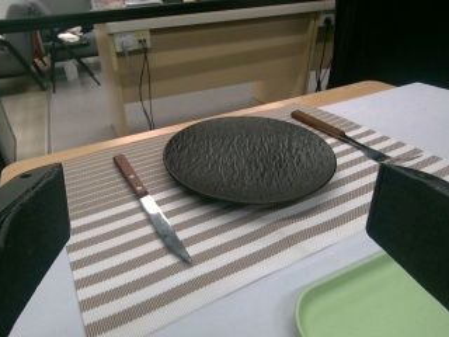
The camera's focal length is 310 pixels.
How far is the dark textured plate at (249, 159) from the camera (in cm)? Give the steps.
Real size ≈ 20.2 cm
Opposite edges: (163, 160), (336, 160)
Apparent size = 336 - 163 = 173 px
Distance = focal length × real size / apparent size = 310 × 20.2 / 173 = 36.2 cm
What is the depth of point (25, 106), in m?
2.701
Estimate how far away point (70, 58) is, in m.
3.186
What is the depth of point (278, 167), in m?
0.370
